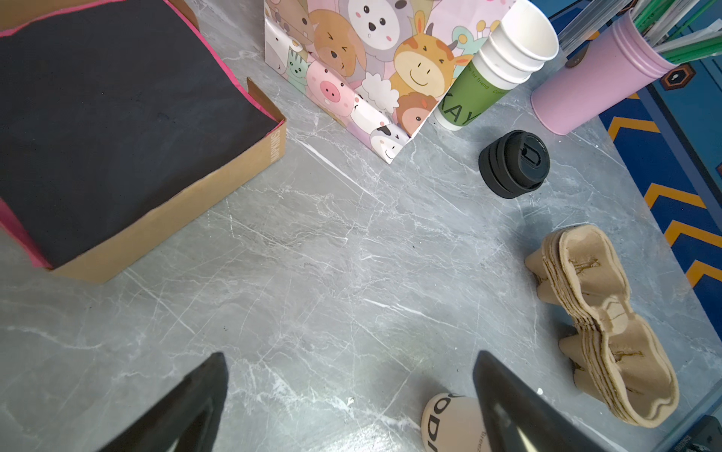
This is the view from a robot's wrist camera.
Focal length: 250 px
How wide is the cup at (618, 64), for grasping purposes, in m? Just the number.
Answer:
0.102
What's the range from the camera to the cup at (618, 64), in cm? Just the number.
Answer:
38.9
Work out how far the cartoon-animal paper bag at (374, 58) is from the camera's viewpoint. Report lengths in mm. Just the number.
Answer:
243
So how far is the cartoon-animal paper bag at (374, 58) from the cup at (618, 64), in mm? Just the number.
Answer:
422
